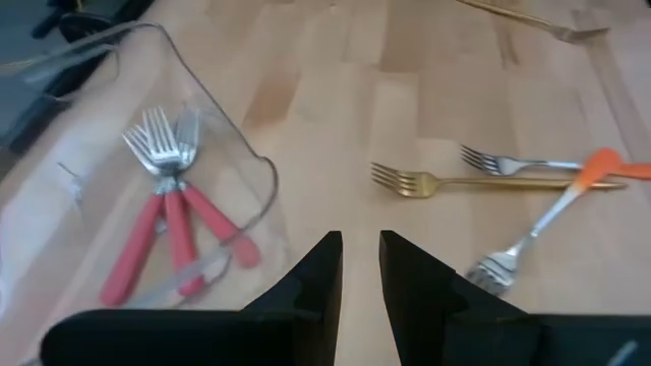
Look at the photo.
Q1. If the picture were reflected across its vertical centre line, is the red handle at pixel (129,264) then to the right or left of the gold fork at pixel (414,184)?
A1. Right.

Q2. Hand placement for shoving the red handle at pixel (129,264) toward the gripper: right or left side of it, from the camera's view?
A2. Left.

